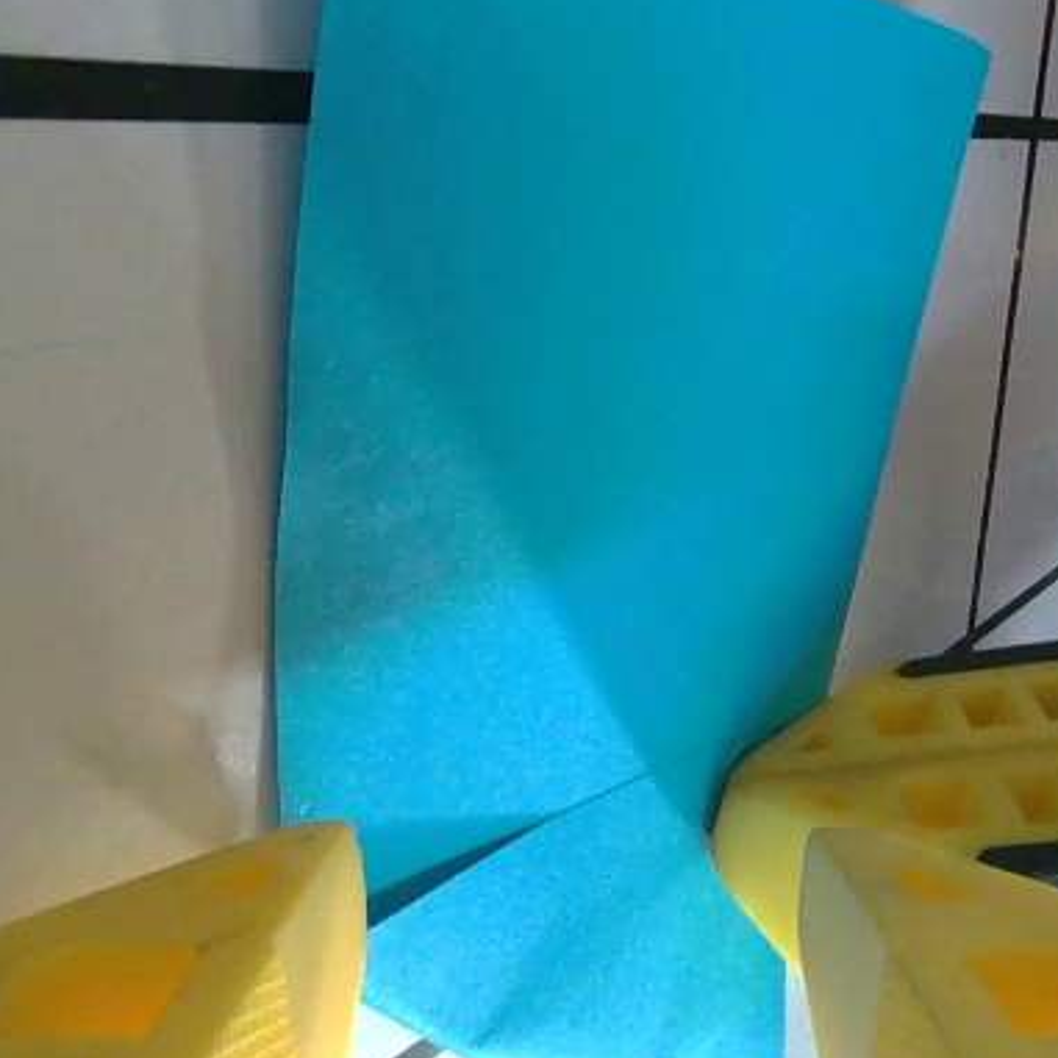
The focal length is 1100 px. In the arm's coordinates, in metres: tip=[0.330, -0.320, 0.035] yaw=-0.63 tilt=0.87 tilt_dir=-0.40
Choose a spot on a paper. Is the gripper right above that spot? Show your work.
Paper: at (595, 362)
Where the gripper would land: (394, 779)
Gap right in the picture: about 0.025 m
Gap up in the picture: about 0.038 m
Picture right, in the arm's axes = (cos(yaw), sin(yaw)) = (cos(-0.63), sin(-0.63)) = (0.808, -0.589)
Picture up, in the arm's axes = (-sin(yaw), cos(yaw)) = (0.589, 0.808)
Move = gap right * picture right + gap up * picture up = 0.025 * (0.808, -0.589) + 0.038 * (0.589, 0.808) = (0.043, 0.016) m
Target = tip + move = (0.330, -0.320) + (0.043, 0.016) = (0.373, -0.304) m
Distance to move = sqrt(0.043^2 + 0.016^2) = 0.046 m
Lined up (within 0.02 m)? 0.046 >= 0.02, so no
